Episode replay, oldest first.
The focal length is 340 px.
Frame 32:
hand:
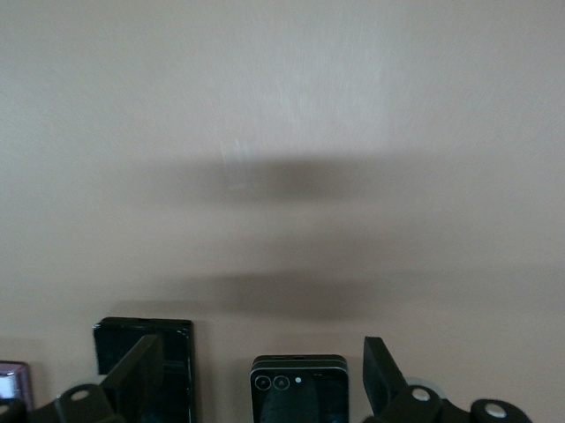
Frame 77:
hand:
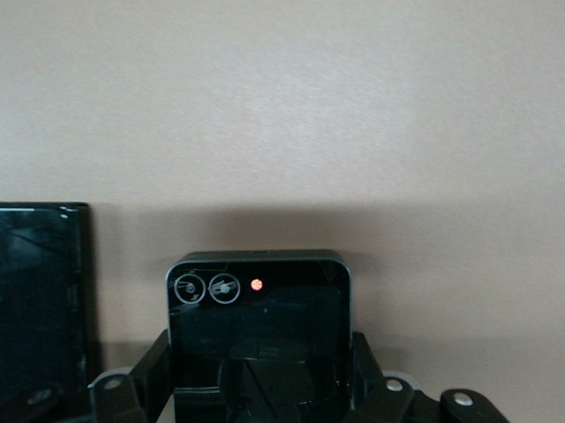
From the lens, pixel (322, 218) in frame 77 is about fourteen centimetres away.
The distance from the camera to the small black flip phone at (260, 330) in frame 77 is thirteen centimetres.
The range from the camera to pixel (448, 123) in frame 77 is thirteen centimetres.
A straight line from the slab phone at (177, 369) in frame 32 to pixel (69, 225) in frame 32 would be thirteen centimetres long.
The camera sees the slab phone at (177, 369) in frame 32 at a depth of twenty-five centimetres.
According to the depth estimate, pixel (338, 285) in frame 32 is twenty-four centimetres from the camera.
